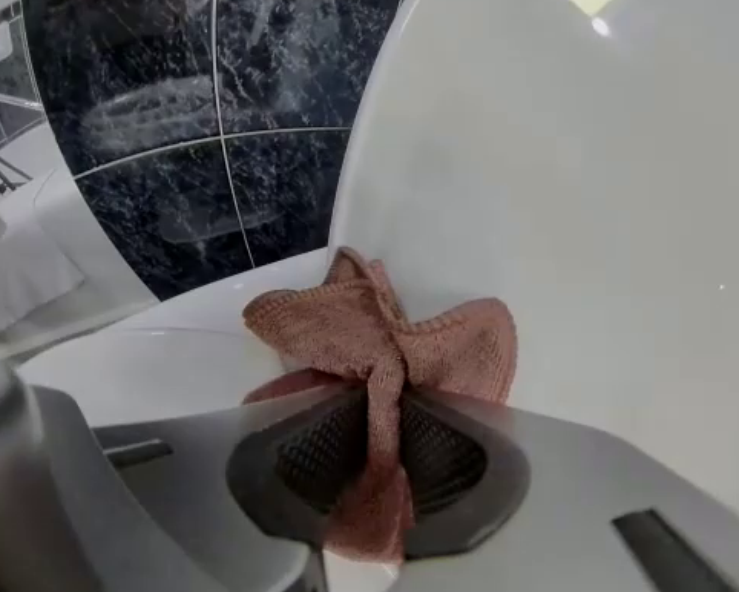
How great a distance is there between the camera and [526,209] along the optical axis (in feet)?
0.322

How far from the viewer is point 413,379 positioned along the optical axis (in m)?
0.105

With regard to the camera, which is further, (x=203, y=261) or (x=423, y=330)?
(x=203, y=261)

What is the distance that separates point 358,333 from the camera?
0.363 feet

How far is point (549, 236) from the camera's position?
9.5 cm

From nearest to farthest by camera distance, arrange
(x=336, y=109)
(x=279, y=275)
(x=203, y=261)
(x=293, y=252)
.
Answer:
(x=279, y=275) → (x=336, y=109) → (x=203, y=261) → (x=293, y=252)

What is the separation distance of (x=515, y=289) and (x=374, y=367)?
0.271 feet

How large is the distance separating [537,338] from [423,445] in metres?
0.080

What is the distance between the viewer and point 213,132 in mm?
234

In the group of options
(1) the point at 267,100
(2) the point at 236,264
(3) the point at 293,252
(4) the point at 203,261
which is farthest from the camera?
(3) the point at 293,252

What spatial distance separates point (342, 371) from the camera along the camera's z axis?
106mm

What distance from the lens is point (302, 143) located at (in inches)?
12.21

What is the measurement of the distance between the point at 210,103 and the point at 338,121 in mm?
186

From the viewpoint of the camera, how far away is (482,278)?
11.8cm

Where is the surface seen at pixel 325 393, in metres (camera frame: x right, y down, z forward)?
(-0.019, 0.042, 0.098)

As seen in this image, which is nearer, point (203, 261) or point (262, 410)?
point (262, 410)

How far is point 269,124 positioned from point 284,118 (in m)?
0.024

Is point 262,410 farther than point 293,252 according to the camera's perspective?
No

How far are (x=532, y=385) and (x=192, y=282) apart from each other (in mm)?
573

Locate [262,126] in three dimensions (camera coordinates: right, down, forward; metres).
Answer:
(-0.155, -0.231, 0.259)

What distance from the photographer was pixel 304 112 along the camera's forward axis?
10.52 inches

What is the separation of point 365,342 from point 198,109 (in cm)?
34.0

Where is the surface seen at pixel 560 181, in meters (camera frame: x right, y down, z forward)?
(0.096, -0.055, 0.086)
